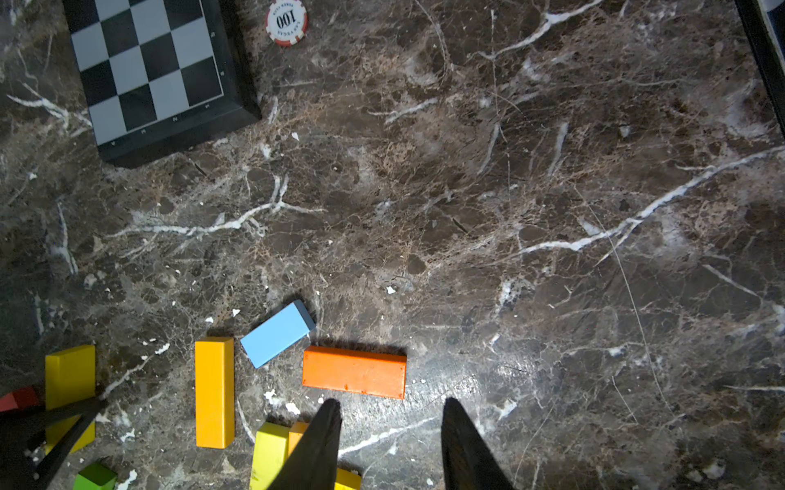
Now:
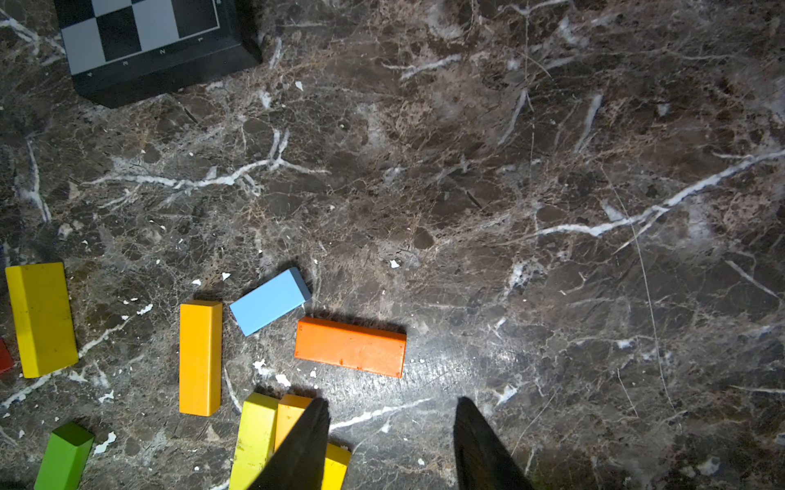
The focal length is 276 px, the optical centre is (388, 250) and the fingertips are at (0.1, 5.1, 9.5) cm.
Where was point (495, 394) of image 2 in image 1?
[496, 409]
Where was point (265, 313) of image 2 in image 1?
[272, 344]
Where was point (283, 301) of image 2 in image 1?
[288, 332]
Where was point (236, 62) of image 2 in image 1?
[238, 122]
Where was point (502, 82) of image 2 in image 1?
[476, 118]
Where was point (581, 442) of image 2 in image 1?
[585, 453]
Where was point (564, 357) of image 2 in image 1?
[558, 368]
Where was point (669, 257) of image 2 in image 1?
[648, 265]
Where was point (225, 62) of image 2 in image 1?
[229, 122]
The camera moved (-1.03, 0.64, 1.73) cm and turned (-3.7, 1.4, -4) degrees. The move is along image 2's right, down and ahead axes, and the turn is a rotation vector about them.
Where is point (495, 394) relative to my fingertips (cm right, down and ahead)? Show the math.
Match in image 1: (496, 409)
Lens distortion: small
Without the rotation = (496, 409) rotated by (3.7, -1.4, 4) degrees = (475, 391)
Parallax in x = 475 - 495 = -20 px
Pixels from centre = 475 - 388 = 87 px
Depth = (focal length * move right - pixels from centre * move ahead) / parallax = (276 * (-1.03) - 87 * 1.73) / (-20) = (-284.28 - 150.51) / (-20) = -434.79 / (-20) = 21.7 cm
Right of the camera: about 8.4 cm
Down from the camera: about 10.7 cm
From the fingertips = (right, down, depth) - fingertips = (8.4, 10.7, 21.7) - (0.1, 5.1, 9.5) = (8.3, 5.6, 12.2) cm
Between the fingers? no
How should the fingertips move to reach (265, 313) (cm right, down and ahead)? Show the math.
Match in image 1: (272, 344)
Lens distortion: small
Without the rotation = (272, 344) rotated by (3.7, -1.4, 4) degrees = (261, 317)
Parallax in x = 261 - 265 = -4 px, too small to triangulate
Depth by eye: about 22.2 cm
Right of the camera: about -10.0 cm
Down from the camera: about 4.8 cm
From the fingertips = (right, down, depth) - fingertips = (-10.0, 4.8, 22.2) - (0.1, 5.1, 9.5) = (-10.1, -0.3, 12.7) cm
Between the fingers? no
